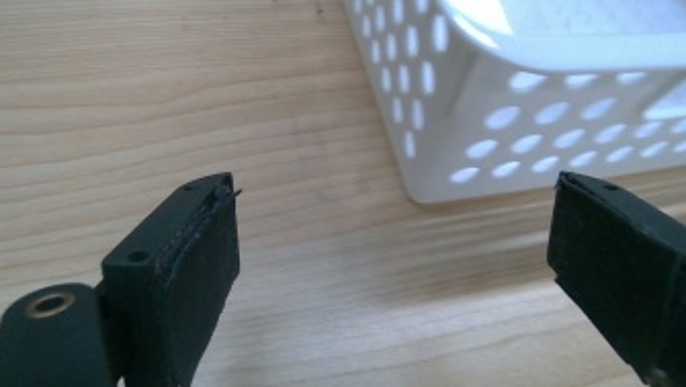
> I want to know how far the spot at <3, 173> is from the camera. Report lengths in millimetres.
I'd estimate 157 mm.
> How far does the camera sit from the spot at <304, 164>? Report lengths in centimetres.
The spot at <304, 164> sits about 17.0 cm away.
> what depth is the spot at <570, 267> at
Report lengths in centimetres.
Depth: 9.3 cm.
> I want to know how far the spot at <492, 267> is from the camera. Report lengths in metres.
Close to 0.155 m.
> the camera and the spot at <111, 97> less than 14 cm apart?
no
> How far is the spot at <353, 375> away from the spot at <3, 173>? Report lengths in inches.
The distance is about 5.5 in.
